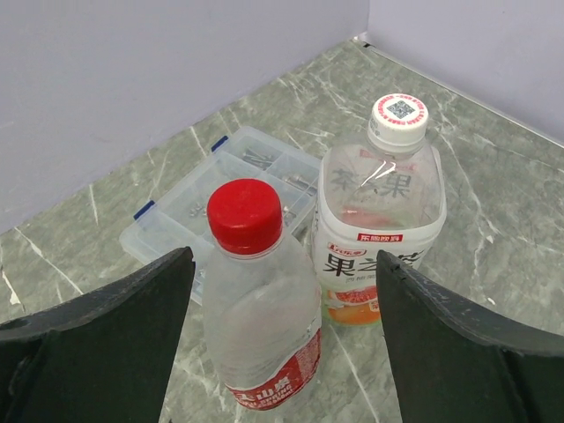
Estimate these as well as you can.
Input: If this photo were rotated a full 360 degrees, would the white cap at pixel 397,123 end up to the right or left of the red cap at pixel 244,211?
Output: Right
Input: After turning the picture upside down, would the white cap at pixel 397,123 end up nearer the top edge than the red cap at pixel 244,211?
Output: No
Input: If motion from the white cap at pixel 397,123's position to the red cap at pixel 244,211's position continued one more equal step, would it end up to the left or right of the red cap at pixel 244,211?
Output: Left
